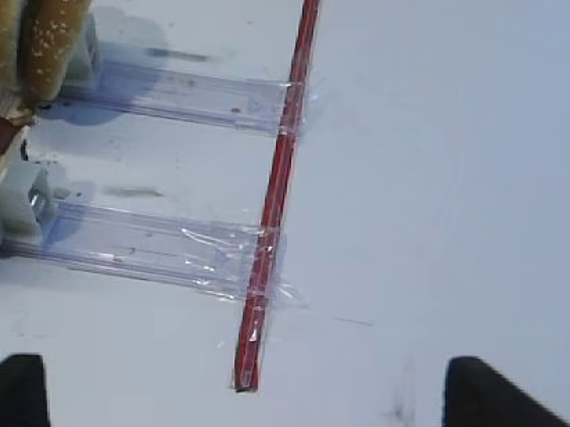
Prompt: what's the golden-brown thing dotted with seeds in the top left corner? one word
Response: Bun

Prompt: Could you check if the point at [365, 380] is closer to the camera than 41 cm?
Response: yes

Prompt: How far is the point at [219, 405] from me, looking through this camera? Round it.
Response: 28 cm

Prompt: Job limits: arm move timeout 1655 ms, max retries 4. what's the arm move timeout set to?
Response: 1655 ms

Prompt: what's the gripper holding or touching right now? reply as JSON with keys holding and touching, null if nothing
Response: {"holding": null, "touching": null}

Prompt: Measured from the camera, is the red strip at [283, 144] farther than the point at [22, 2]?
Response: yes

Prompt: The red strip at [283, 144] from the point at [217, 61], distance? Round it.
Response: 8 cm

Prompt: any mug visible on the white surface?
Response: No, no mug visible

